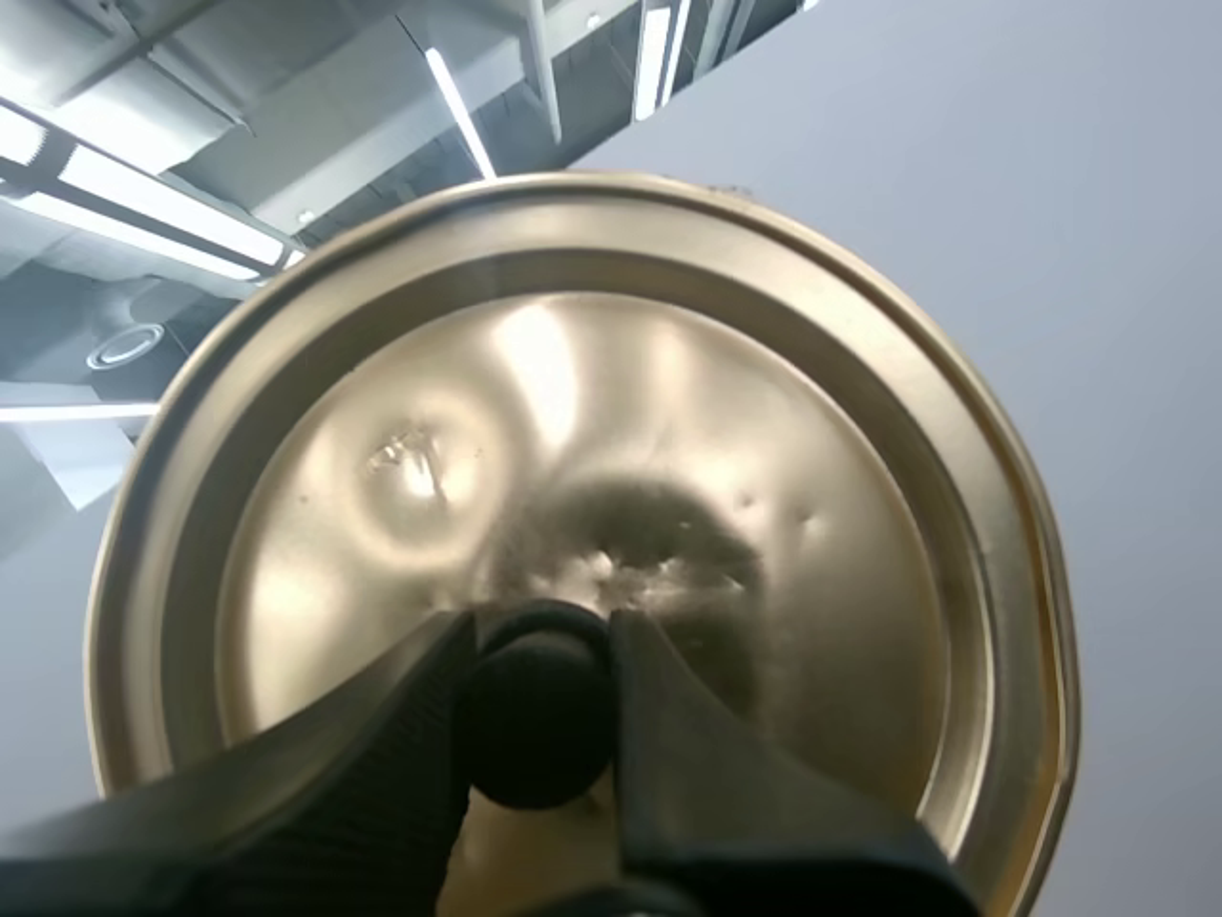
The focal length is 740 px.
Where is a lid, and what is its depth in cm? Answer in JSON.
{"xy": [604, 392], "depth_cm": 14.6}
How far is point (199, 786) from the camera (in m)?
0.069
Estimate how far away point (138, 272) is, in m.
2.946
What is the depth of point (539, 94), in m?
3.506
